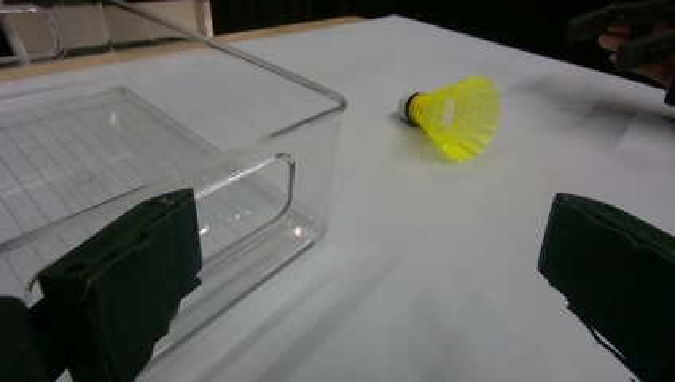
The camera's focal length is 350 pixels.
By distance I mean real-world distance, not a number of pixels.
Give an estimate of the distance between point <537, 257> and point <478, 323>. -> Somewhere around 68 mm.
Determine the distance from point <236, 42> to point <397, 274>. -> Just about 381 mm.
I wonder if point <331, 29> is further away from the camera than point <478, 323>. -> Yep
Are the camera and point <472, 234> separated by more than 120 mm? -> Yep
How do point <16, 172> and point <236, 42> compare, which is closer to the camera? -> point <16, 172>
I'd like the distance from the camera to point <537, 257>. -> About 199 mm from the camera.
